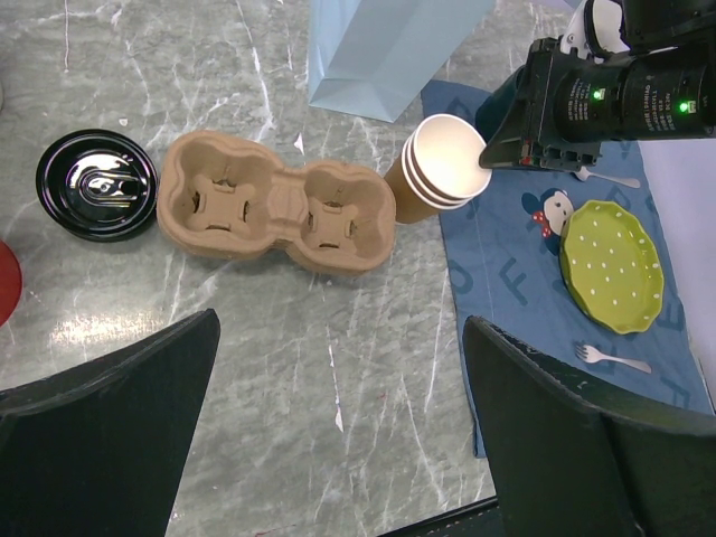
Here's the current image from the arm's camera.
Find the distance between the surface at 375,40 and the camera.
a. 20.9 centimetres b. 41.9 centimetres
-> b.
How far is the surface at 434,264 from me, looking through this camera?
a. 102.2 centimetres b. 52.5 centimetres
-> b.
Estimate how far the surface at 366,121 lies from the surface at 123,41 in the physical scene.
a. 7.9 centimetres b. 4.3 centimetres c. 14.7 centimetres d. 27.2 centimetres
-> d.
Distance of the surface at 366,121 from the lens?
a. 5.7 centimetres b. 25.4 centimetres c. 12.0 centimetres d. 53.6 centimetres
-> d.
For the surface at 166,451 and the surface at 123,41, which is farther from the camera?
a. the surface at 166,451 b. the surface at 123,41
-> b.
